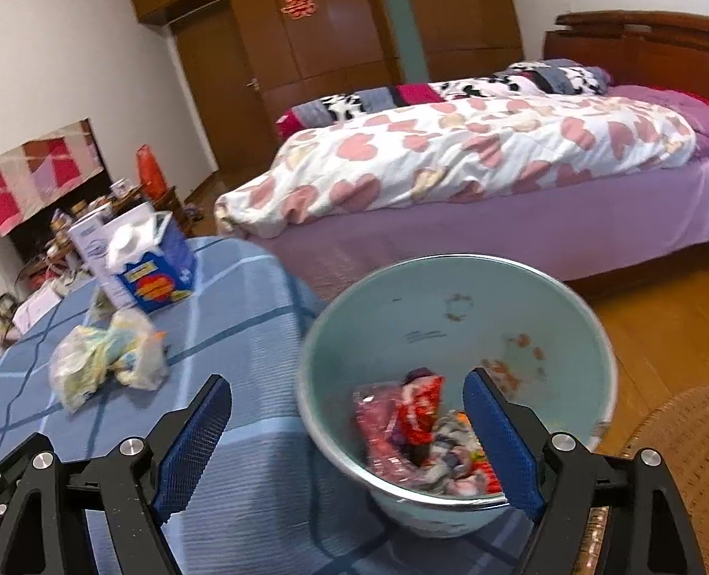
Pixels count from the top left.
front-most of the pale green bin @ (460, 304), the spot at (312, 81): pale green bin @ (460, 304)
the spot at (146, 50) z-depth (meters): 2.39
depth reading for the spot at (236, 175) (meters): 3.55
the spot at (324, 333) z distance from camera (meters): 0.26
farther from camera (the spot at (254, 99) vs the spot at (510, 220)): spot at (254, 99)
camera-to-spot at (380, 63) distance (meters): 2.71
